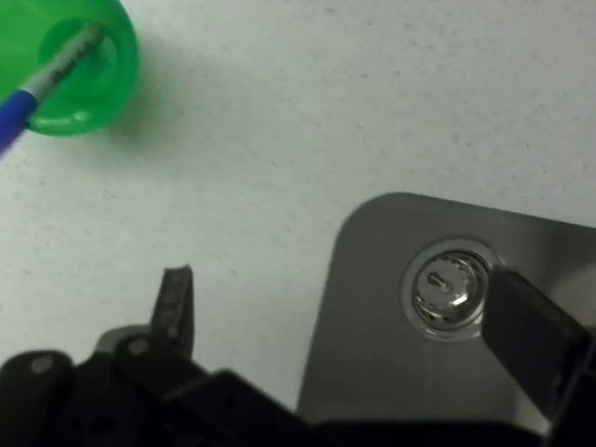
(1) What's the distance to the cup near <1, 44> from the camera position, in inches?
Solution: 10.2 in
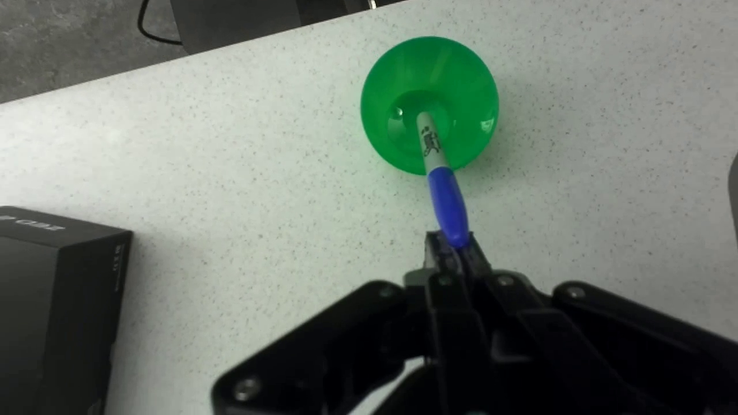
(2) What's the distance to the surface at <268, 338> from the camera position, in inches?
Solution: 13.2 in
